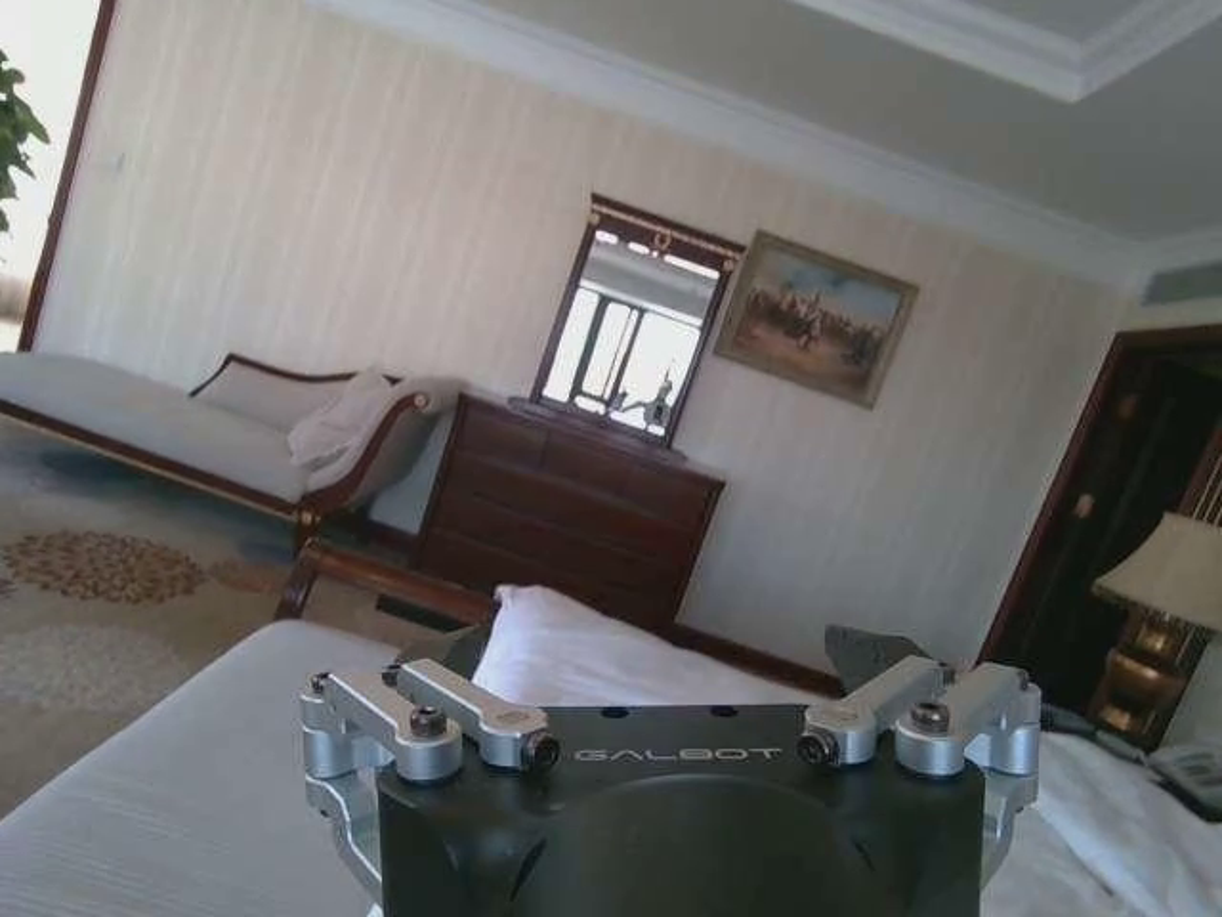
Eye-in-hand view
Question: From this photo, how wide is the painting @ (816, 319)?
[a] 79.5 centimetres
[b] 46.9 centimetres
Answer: a

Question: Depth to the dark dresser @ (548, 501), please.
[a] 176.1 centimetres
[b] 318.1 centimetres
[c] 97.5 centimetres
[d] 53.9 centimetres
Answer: b

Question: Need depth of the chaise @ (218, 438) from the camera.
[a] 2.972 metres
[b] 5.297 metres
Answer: a

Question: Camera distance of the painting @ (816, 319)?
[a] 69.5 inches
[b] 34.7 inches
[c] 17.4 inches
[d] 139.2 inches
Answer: d

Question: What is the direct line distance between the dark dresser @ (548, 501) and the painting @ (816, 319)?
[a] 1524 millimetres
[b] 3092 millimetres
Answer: a

